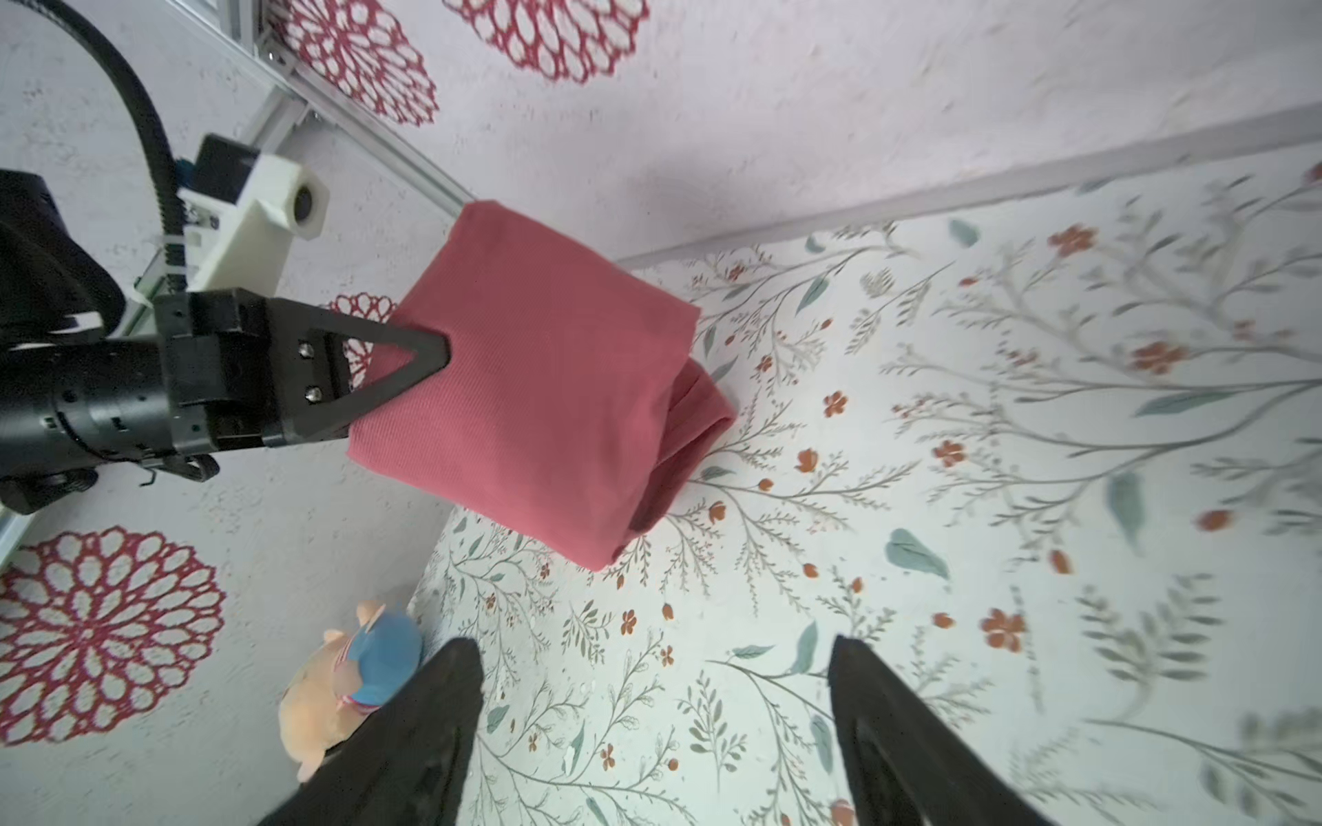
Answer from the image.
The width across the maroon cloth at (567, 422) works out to 20.9 cm.
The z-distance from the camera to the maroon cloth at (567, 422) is 26.1 cm.
